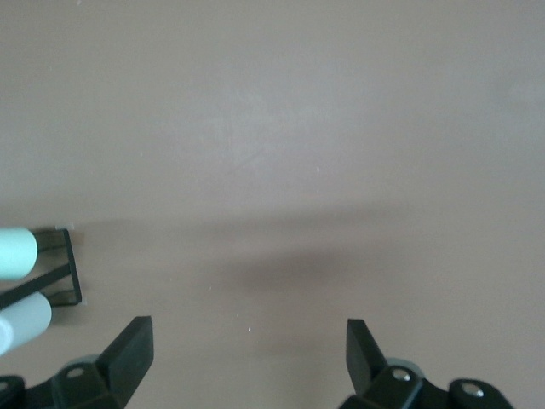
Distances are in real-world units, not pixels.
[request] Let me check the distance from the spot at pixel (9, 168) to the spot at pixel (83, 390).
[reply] The direct distance between the spot at pixel (9, 168) and the spot at pixel (83, 390) works out to 23.1 inches.
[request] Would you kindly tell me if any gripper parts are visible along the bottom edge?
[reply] Yes, they are.
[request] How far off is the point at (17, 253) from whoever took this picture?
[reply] Relative to the camera, the point at (17, 253) sits at a depth of 17.5 inches.
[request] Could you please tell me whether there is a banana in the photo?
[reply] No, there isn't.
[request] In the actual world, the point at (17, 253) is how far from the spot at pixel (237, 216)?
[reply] As the crow flies, the point at (17, 253) to the spot at pixel (237, 216) is 12.2 inches.
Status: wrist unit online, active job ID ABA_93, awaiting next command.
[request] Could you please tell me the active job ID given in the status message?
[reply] ABA_93
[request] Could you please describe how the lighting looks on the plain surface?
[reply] Soft and dim, with faint shadows
